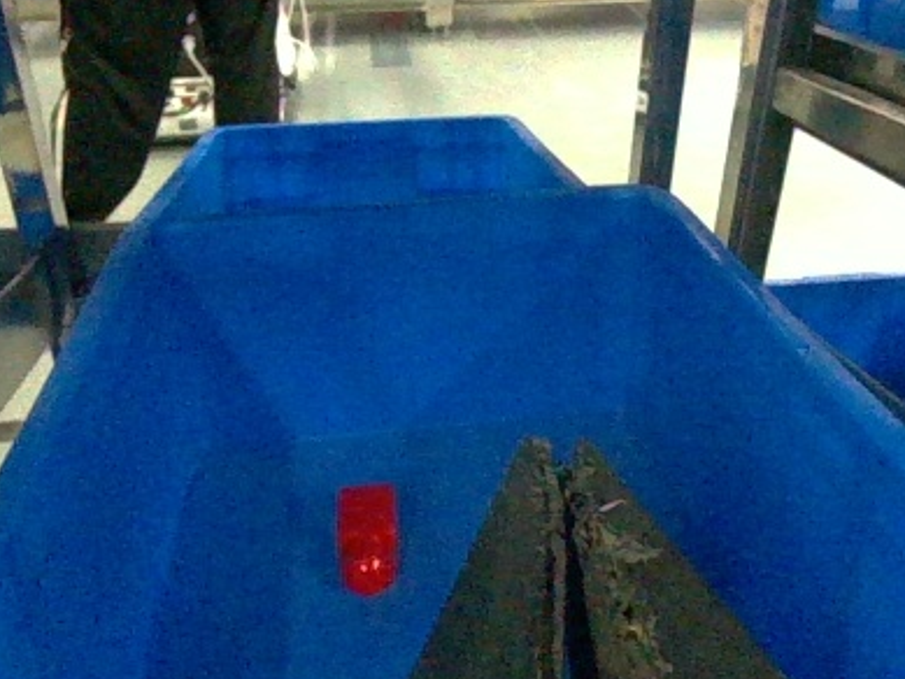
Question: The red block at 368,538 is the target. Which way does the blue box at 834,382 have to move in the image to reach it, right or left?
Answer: left

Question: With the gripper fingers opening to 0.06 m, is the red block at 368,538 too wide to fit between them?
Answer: nope

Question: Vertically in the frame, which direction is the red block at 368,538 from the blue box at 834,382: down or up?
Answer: down

